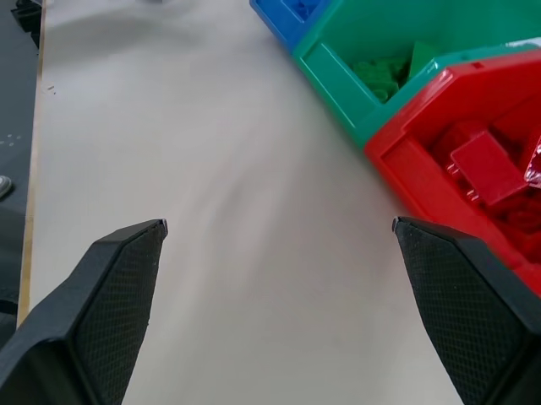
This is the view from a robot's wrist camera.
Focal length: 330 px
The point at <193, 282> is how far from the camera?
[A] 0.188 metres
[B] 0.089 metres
A
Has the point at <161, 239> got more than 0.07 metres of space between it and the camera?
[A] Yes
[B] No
A
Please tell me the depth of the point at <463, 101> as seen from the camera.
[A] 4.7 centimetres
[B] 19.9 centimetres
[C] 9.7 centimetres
B
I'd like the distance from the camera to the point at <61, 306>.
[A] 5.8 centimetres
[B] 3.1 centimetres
A
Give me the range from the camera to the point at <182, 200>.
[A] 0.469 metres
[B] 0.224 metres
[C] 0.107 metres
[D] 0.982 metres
B
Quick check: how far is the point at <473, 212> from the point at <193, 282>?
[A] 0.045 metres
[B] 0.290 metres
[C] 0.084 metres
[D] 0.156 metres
D
